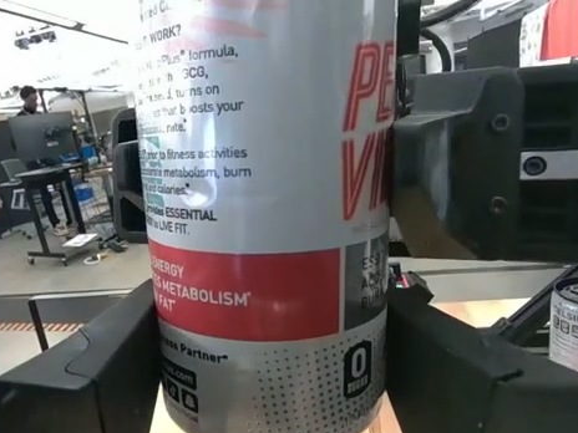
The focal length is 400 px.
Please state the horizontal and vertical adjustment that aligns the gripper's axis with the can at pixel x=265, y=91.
Go 0.4 centimeters to the left and 5.4 centimeters up.
